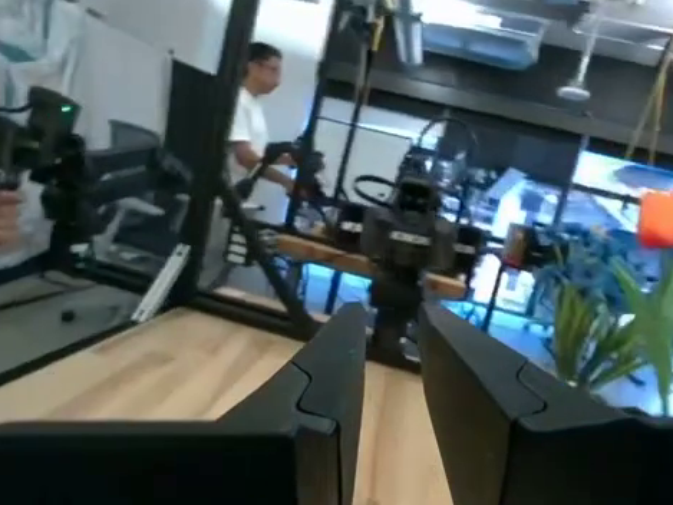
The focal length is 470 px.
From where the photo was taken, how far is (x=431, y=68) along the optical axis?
14.615ft

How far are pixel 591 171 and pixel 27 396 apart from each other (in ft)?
15.701

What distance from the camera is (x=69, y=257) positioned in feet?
2.829

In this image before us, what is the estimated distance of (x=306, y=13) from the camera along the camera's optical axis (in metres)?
3.101

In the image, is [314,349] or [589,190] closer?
[314,349]

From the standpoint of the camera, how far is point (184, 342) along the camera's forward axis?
0.679 m

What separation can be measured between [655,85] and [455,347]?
5305 mm

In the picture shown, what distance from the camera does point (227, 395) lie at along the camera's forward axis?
0.553 meters

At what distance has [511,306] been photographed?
4365 mm

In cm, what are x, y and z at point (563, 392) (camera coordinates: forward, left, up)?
(6.4, -3.2, -2.0)

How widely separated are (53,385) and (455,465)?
525mm

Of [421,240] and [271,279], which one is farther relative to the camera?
[271,279]

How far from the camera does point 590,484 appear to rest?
45 mm

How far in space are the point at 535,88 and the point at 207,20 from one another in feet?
9.835

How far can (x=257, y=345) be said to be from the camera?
2.386 feet

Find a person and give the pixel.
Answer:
[254,115]

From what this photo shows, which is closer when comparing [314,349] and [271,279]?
[314,349]

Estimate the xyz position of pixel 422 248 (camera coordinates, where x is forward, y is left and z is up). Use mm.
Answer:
(587, -109, 5)
